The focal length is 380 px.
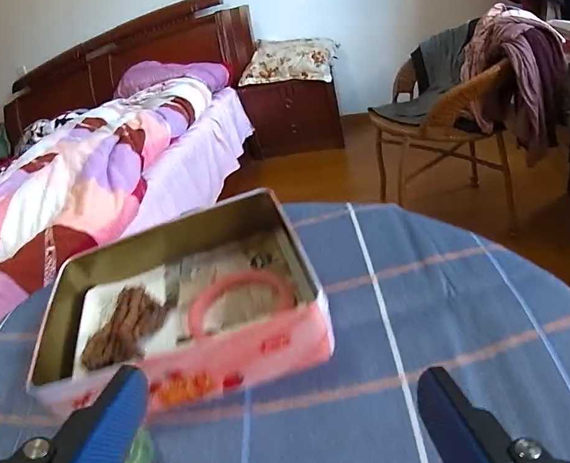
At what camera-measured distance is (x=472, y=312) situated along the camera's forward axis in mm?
216

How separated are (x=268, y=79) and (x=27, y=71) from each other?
2025mm

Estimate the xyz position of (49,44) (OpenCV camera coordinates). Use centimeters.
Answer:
(-174.2, -146.8, 219.8)

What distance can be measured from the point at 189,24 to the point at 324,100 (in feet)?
3.145

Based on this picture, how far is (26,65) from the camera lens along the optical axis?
2284 millimetres

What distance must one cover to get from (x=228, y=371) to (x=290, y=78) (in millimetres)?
1954

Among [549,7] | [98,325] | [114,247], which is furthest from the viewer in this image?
[549,7]

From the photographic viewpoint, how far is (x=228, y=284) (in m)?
0.290

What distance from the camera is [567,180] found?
1396 mm

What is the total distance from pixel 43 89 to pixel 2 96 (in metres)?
0.651

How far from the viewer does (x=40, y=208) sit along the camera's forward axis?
77.0cm

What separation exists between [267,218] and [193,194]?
1.020 metres

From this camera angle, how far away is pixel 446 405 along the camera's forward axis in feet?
0.273

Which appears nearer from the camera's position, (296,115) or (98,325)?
(98,325)

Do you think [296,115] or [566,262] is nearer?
[566,262]

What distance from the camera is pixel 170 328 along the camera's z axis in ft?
0.882

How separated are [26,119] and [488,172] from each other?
3.060m

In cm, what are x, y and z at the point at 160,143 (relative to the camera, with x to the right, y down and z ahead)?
(-41.5, -30.3, 121.0)

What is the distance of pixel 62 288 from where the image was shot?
0.280m

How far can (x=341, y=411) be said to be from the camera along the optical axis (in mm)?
189

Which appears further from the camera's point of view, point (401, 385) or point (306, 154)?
point (306, 154)

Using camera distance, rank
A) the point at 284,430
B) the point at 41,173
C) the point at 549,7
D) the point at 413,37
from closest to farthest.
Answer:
the point at 284,430, the point at 41,173, the point at 549,7, the point at 413,37

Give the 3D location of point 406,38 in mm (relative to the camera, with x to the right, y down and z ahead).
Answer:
(750, -1218, 2063)
